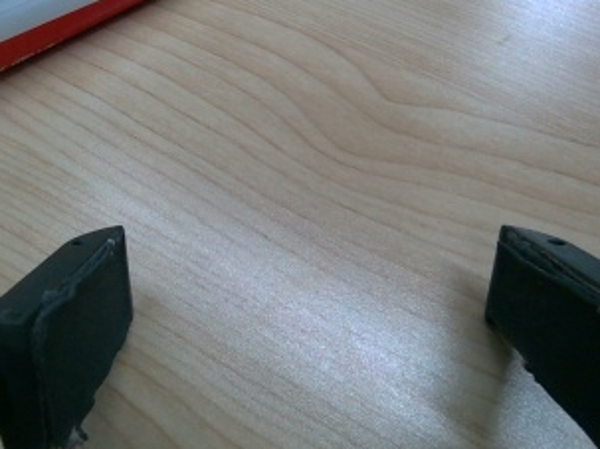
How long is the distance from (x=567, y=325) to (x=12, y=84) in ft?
0.530

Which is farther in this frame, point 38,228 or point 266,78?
point 266,78

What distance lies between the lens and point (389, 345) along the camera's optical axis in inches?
3.98

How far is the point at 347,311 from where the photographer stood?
4.10 inches

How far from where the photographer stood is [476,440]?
93 millimetres

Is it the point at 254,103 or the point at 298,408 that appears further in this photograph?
the point at 254,103

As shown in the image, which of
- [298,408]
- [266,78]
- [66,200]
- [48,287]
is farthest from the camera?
[266,78]

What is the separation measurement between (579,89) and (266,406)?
13.5 cm

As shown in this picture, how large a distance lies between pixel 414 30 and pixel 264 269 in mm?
103

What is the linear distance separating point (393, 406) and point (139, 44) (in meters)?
0.135

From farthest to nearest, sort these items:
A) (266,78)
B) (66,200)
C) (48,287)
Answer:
(266,78), (66,200), (48,287)

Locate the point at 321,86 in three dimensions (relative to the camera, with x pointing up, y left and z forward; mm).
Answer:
(44, -7, 138)

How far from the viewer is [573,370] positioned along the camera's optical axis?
0.070 metres

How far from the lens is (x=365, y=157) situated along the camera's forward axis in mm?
125

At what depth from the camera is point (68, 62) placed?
138 millimetres

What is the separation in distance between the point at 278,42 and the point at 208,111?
0.124 feet

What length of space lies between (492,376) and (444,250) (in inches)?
1.24

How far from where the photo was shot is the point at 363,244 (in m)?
0.113

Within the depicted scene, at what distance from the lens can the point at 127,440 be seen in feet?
0.291

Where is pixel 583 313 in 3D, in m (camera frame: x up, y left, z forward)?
(-0.013, -0.042, 0.067)

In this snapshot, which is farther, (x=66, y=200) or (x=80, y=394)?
(x=66, y=200)

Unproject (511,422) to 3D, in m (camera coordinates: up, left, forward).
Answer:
(-0.042, -0.045, 0.095)

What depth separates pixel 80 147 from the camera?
4.83 inches
